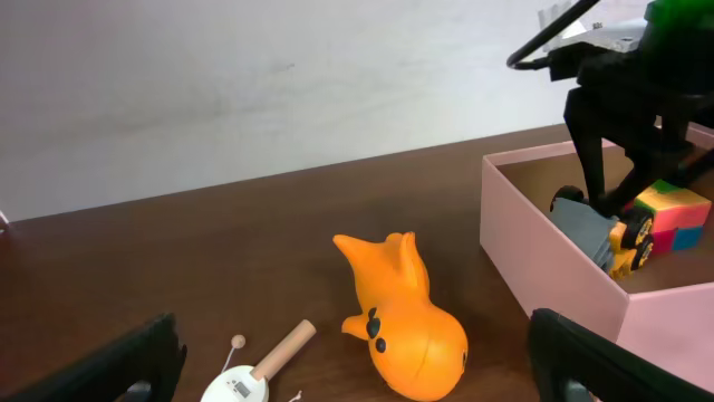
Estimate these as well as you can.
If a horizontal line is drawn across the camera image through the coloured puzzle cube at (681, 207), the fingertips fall below it.
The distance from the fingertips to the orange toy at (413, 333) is 14.1 cm.
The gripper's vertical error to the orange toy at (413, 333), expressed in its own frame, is 9.9 cm down.
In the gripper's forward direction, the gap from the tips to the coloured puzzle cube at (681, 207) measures 20.2 cm.
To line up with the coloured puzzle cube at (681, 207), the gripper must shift right.
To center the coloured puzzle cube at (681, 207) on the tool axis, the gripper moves 27.4 cm to the right and 6.6 cm down.
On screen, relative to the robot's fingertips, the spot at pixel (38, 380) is lower.
